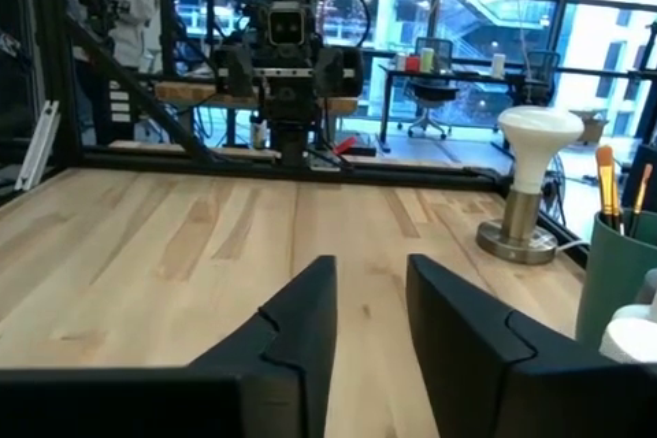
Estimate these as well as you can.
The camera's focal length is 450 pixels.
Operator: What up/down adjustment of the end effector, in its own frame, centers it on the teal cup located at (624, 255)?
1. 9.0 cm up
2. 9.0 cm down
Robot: 2
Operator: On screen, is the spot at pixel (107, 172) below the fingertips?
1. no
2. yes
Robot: 1
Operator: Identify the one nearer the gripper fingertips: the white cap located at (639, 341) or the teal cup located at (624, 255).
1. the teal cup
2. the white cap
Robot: 2
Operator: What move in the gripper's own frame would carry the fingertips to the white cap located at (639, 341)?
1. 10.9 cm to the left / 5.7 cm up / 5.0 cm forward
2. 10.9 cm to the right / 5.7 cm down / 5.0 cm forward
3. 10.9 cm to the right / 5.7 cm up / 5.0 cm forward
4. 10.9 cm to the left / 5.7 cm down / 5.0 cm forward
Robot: 2
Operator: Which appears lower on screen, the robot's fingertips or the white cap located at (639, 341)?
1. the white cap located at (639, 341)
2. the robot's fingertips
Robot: 1
